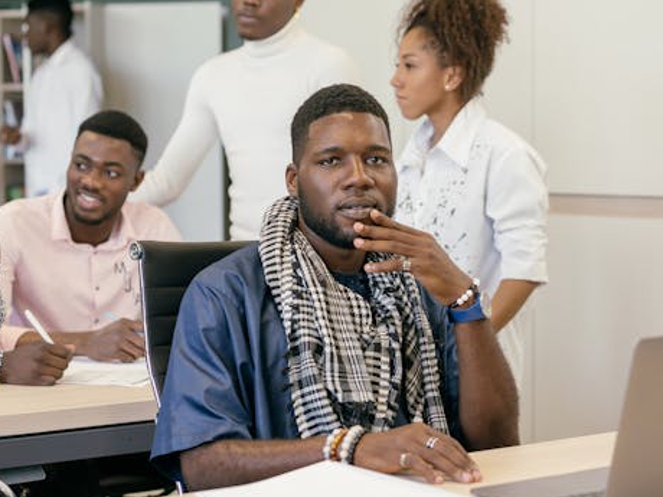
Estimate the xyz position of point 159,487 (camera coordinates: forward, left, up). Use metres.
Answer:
(3.53, 0.41, -0.57)

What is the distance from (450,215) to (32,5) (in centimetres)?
503

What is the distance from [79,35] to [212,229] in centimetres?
152

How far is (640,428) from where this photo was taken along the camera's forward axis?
173 centimetres

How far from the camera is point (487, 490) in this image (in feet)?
6.61

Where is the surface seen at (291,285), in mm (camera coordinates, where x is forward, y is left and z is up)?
(2446, 66, -62)

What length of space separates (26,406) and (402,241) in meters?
0.92

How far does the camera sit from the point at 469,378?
101 inches

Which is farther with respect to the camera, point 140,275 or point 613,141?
point 613,141

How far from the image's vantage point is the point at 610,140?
4846 millimetres

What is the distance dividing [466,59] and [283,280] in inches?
64.2

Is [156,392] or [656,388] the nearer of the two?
[656,388]

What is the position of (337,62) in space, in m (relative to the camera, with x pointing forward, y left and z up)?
(4.59, -0.02, 0.58)

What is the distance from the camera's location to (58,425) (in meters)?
2.89

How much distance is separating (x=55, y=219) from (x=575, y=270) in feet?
6.21

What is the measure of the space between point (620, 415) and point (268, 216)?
0.99 metres

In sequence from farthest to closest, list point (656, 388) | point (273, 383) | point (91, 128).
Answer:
point (91, 128) > point (273, 383) > point (656, 388)

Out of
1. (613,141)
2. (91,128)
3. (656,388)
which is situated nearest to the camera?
(656,388)

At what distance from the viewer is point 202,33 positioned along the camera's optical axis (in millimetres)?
8551

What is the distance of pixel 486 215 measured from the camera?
384 centimetres

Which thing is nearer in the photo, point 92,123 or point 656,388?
point 656,388

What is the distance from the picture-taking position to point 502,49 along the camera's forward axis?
206 inches

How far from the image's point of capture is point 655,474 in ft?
5.94
